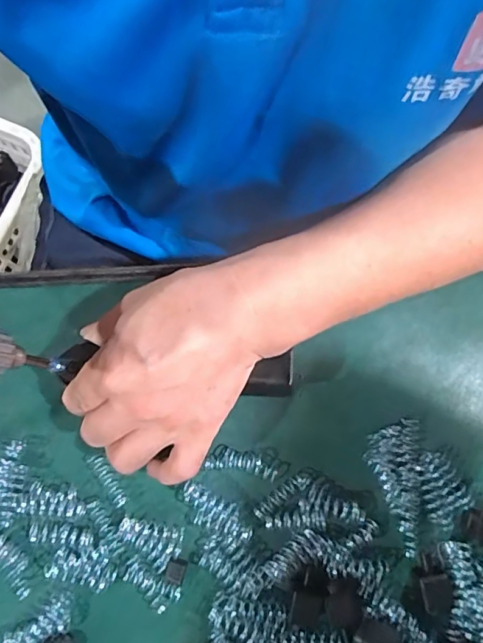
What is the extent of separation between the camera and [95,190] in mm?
430

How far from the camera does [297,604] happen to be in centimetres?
29.2

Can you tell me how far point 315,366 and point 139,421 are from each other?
0.445 ft

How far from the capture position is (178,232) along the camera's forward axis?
0.40 meters

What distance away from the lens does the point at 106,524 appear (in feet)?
1.02

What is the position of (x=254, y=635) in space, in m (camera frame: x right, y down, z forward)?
(0.008, 0.196, 0.297)

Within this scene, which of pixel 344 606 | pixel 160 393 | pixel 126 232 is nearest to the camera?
pixel 160 393

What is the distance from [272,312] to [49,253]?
319 millimetres

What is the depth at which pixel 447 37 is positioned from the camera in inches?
7.60

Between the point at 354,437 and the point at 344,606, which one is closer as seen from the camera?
the point at 344,606

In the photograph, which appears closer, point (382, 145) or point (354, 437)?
point (382, 145)

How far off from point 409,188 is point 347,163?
0.117ft

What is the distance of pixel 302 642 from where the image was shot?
0.30m

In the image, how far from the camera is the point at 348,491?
1.070 ft

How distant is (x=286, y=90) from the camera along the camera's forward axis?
235 millimetres

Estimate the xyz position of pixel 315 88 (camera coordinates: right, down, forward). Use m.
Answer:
(0.035, -0.109, 0.230)

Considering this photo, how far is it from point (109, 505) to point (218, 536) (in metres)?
0.07

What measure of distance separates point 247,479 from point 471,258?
193mm

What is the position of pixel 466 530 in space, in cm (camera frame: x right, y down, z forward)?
(14.9, 13.9, 32.1)

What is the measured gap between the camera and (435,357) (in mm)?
348

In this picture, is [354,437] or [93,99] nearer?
[93,99]

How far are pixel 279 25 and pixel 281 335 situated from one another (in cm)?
14.1

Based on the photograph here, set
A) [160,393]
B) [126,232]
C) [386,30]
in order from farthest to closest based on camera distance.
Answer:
[126,232] → [160,393] → [386,30]
